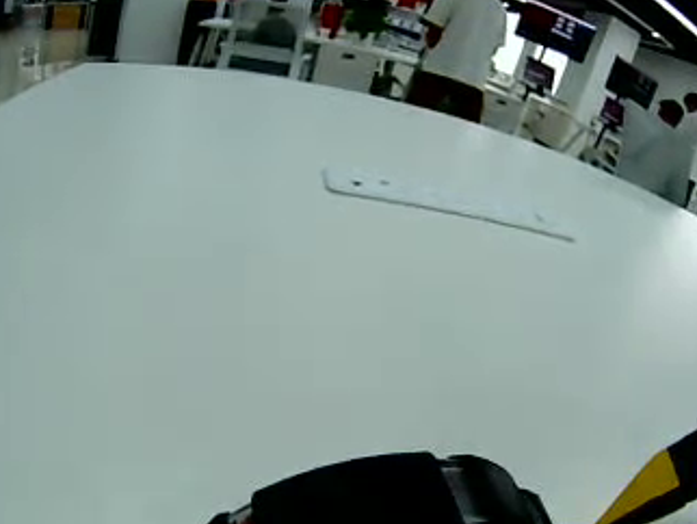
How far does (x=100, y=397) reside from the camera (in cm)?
16.4

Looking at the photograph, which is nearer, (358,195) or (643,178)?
(358,195)

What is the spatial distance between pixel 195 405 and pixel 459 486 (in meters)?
0.130

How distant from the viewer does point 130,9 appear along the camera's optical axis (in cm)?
421.1

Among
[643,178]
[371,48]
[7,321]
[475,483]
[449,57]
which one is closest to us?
[475,483]

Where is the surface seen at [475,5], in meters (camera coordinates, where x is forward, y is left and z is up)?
(2.334, -0.693, 1.538)

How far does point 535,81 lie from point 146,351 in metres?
4.129

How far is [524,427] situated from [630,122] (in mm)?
1618

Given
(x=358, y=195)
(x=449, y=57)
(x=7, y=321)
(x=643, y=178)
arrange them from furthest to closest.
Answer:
(x=449, y=57)
(x=643, y=178)
(x=358, y=195)
(x=7, y=321)

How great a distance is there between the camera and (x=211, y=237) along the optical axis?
0.944 ft

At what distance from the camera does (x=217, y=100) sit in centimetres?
60.0

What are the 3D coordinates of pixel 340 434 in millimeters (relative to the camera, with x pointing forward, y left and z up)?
(180, 4, -70)

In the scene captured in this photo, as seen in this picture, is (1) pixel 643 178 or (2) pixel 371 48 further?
(2) pixel 371 48

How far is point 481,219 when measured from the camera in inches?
17.36

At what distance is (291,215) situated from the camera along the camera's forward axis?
340 millimetres

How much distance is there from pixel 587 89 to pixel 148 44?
216.86 inches

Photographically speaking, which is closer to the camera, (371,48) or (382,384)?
(382,384)

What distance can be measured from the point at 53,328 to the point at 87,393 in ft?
0.155

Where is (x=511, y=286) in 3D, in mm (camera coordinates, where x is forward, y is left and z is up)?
(333, -124, -18)

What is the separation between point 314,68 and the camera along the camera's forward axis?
10.091 ft

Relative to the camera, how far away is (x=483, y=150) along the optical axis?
0.732 m

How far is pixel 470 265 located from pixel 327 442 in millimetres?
212

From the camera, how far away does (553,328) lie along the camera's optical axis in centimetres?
29.6
